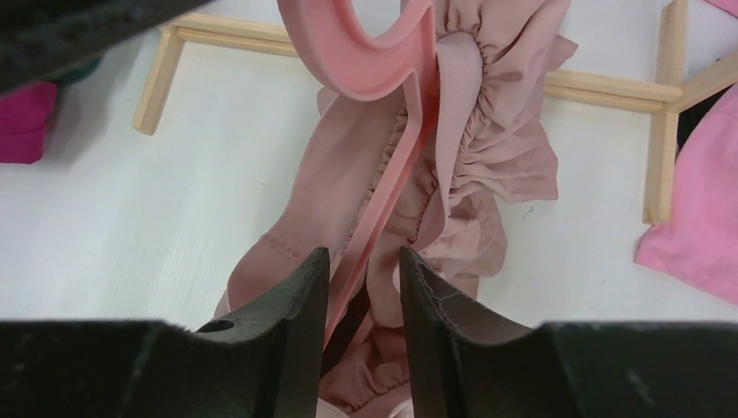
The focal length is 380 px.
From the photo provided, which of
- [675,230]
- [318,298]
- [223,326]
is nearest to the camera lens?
[223,326]

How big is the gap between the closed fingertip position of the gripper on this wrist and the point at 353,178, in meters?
0.036

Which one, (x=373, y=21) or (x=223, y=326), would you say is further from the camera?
(x=373, y=21)

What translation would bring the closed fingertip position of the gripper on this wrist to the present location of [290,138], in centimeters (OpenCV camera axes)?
(-8.9, -10.1, 29.6)

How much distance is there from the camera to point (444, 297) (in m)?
0.092

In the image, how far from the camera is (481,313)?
0.269ft

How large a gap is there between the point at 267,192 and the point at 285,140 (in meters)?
0.066

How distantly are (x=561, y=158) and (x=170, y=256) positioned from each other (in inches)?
18.10

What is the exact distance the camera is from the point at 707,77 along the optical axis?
0.364 meters

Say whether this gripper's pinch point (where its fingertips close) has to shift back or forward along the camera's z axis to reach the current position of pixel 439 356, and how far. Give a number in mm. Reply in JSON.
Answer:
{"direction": "back", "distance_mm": 82}

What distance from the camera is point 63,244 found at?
434 millimetres

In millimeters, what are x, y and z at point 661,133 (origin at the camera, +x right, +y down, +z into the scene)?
(325, -85, 411)

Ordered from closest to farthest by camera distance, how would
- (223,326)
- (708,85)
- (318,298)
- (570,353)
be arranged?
(570,353) → (223,326) → (318,298) → (708,85)

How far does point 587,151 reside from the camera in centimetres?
42.7

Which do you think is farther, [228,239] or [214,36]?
[214,36]

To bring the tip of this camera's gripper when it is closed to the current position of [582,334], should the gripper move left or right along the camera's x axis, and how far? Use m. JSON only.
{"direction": "right", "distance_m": 0.021}

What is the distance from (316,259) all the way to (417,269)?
3.4 centimetres

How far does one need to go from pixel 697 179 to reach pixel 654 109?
89 millimetres

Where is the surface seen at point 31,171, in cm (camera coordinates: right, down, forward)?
(-40.6, -4.6, 45.1)

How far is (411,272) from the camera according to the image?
0.114 m

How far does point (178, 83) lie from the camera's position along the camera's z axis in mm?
465

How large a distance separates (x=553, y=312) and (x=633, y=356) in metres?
0.416

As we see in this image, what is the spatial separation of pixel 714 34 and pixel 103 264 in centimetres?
76.7

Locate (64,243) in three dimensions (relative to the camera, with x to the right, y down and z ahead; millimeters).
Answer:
(-352, 38, 434)

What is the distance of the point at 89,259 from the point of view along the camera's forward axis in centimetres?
42.9

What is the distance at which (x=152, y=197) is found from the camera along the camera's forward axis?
0.439m

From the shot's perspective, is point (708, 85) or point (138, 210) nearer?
point (708, 85)
